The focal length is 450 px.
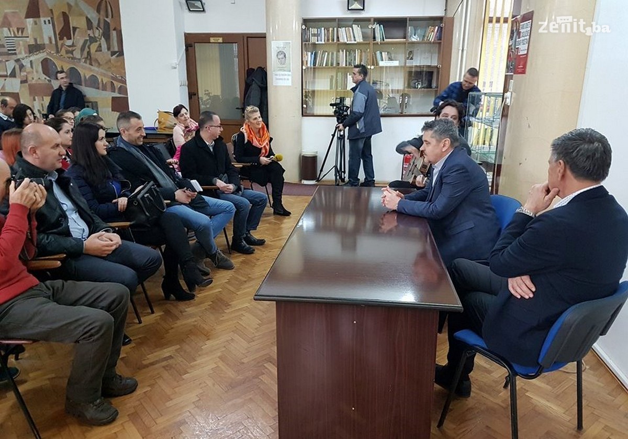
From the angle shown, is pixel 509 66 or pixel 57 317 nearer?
pixel 57 317

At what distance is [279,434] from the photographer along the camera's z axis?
69.3 inches

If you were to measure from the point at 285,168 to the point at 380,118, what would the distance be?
162 centimetres

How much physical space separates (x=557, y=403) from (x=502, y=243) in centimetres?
100

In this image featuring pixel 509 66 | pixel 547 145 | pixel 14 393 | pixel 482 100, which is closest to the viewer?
pixel 14 393

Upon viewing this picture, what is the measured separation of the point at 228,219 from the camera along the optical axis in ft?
12.6

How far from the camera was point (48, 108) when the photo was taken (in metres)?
7.23

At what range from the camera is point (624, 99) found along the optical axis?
2.26m

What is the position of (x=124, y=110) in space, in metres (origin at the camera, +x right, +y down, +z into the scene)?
(-3.20, -1.83, 7.52)

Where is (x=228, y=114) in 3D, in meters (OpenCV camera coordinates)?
(-1.48, -1.82, 7.77)

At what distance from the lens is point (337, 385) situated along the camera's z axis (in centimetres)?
168

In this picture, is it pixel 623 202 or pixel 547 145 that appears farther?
pixel 547 145

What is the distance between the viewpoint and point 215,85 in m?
7.63

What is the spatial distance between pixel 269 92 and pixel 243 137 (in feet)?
6.39

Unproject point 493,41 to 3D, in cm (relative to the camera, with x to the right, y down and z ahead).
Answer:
(221, -219, 548)

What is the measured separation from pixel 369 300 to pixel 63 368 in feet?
6.08

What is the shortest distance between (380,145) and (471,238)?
4.69 m

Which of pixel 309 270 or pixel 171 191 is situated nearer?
pixel 309 270

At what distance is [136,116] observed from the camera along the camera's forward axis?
3.27 m

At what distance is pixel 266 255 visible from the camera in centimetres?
400

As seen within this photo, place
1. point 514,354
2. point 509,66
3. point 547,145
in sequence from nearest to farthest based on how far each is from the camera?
point 514,354 → point 547,145 → point 509,66

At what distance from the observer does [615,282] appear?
1530 mm

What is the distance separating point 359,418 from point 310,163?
5439mm
